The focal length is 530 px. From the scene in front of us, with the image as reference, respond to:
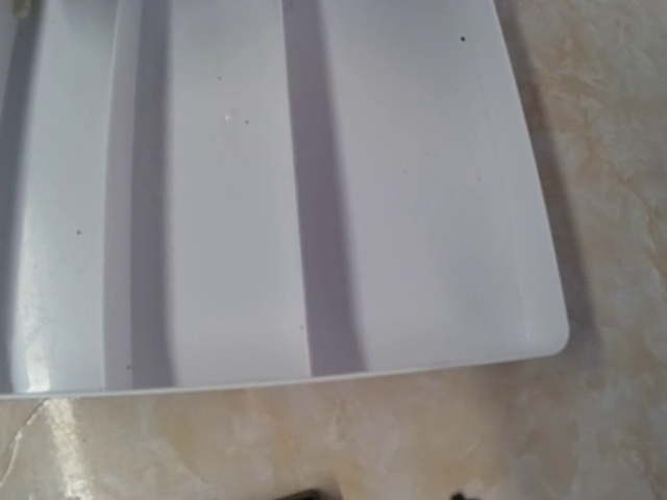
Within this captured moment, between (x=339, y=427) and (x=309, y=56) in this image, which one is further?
(x=309, y=56)

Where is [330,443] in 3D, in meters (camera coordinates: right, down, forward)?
(0.001, 0.083, 0.222)

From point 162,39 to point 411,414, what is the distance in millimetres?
229

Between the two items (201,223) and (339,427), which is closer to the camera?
(339,427)

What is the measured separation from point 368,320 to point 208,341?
0.07m

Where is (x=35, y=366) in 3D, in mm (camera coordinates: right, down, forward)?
(-136, 54, 226)

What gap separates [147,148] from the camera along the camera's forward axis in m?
0.25

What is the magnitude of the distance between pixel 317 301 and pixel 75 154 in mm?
143

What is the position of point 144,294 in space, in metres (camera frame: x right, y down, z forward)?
(-0.084, 0.020, 0.235)

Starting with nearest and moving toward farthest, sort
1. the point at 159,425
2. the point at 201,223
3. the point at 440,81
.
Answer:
the point at 159,425 < the point at 201,223 < the point at 440,81

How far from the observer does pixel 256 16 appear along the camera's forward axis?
27.3cm

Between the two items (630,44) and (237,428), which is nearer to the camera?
(237,428)

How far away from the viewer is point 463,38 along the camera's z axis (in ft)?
0.89

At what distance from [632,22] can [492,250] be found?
0.580 feet

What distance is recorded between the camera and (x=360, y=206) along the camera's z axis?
24.6 cm

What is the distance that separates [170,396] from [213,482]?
42 mm

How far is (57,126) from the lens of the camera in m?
0.26

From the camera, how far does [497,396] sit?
0.23 m

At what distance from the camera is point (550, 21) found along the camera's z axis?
277 millimetres

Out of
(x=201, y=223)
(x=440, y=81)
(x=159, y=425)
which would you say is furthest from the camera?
(x=440, y=81)

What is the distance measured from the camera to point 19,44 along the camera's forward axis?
0.27 metres

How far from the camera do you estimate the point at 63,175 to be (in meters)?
0.25

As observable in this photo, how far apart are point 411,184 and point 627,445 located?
6.34 inches
